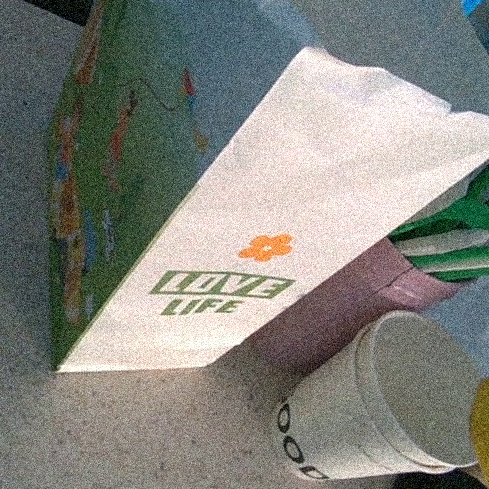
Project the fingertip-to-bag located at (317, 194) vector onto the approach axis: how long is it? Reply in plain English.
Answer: Along the tool axis, the bag located at (317, 194) sits beyond the tool tip by 110 mm.
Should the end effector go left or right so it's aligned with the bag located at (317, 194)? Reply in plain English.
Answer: With the gripper as reference, the bag located at (317, 194) sits to the right.
